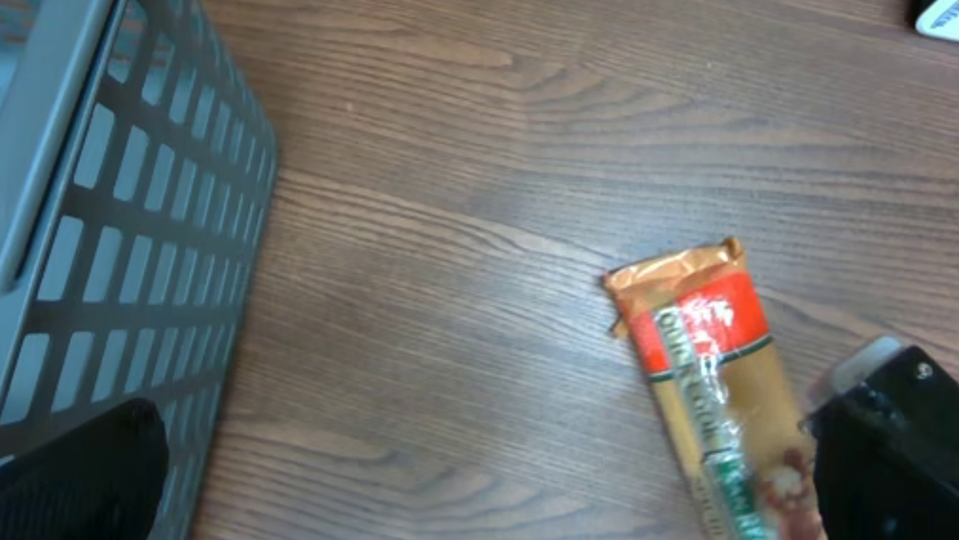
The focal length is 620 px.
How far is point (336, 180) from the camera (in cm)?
43.0
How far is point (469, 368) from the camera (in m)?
0.409
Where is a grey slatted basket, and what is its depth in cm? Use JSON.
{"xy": [76, 143], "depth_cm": 16.6}
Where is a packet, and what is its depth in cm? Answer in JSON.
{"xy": [683, 292], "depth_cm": 38.3}
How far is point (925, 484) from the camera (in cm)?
7.0
